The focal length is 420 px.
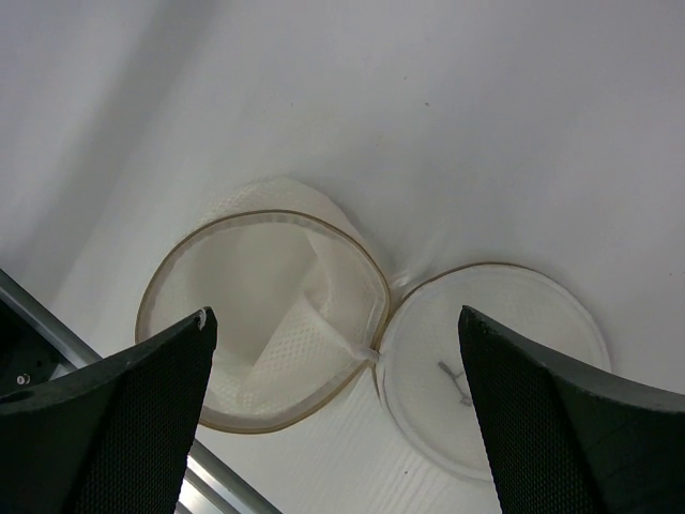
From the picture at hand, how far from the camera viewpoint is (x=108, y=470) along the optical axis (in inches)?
3.19

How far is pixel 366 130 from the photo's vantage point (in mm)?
341

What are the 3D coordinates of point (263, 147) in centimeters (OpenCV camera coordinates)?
(-6.7, -9.6, 36.3)

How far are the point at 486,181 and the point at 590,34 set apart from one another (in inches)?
5.07

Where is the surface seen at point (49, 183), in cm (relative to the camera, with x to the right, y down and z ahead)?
(-29.6, -7.6, 42.1)

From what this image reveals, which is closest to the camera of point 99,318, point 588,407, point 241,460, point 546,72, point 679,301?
point 588,407

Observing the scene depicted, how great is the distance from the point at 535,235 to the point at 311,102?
20.9 cm

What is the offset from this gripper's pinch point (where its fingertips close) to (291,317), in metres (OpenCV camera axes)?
(-0.032, 0.021, 0.143)

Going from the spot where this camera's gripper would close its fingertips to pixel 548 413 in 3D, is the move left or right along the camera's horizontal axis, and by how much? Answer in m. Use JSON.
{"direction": "right", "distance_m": 0.045}

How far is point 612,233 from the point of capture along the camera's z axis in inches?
11.50

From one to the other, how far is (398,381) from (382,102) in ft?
0.73

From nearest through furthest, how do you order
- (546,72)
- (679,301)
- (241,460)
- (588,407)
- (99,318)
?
(588,407) → (679,301) → (546,72) → (241,460) → (99,318)

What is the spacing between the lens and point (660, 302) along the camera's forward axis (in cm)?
28.3

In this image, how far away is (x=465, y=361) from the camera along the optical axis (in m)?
0.14

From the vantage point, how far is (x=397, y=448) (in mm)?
320

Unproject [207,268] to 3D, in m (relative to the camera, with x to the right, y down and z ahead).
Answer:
(-0.118, 0.009, 0.369)

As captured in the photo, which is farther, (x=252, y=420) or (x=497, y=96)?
(x=497, y=96)

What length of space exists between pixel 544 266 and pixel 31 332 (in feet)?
1.53

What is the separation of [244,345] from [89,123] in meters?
0.27

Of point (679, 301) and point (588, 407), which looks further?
point (679, 301)

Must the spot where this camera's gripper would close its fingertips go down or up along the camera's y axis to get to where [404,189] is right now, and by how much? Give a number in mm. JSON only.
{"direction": "up", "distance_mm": 75}

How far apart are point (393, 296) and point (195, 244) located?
0.16m

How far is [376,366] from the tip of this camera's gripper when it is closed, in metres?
0.19

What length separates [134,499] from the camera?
91 mm

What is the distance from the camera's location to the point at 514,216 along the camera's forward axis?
30.9 cm

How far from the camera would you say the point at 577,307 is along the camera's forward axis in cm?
29.3

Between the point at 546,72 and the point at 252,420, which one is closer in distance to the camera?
the point at 252,420
